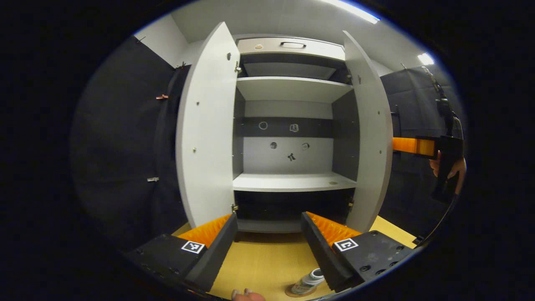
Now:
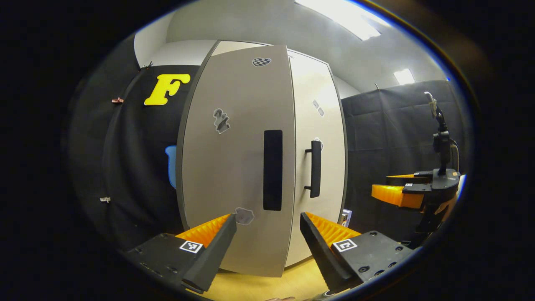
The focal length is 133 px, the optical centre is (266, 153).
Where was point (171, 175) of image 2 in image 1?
hidden
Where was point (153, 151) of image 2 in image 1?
hidden
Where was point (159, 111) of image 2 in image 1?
hidden
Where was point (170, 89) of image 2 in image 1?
hidden
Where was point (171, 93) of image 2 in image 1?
hidden
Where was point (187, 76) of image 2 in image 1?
hidden
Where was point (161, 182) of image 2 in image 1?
hidden
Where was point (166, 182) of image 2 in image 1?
hidden
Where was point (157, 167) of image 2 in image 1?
hidden
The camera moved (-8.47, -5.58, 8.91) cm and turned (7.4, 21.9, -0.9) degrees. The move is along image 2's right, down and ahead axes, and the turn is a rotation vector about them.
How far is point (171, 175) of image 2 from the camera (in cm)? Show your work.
In image 1: hidden, so can't triangulate
Depth ~ 67.9 cm
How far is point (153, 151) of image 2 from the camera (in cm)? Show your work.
In image 1: hidden, so can't triangulate
Depth ~ 62.4 cm
